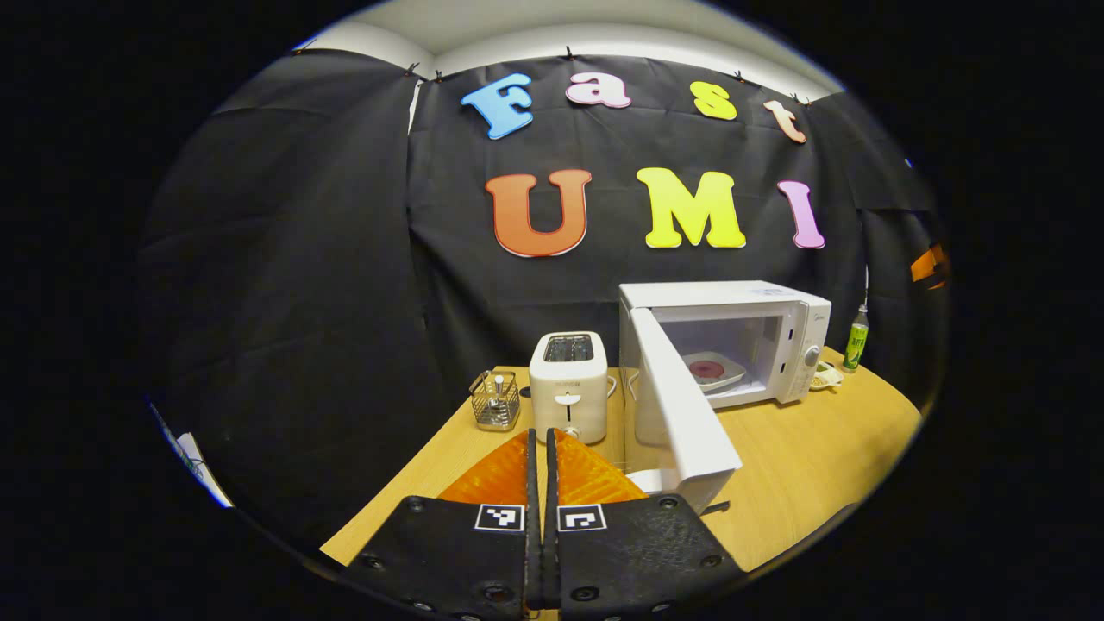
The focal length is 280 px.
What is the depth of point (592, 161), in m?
0.676
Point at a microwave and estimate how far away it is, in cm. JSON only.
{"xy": [722, 339], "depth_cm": 53.9}
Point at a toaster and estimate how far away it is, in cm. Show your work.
Position in the image: (569, 369)
Edge pixels: (530, 389), (606, 386)
Size in pixels = √((606 - 530)² + (389 - 386)²) = 76 px
True size ≈ 10.6 cm
Distance from the camera = focal length × true size / size in pixels = 280 × 10.6 / 76 = 39.1 cm
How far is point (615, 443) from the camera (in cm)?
38.9
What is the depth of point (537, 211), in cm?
70.7
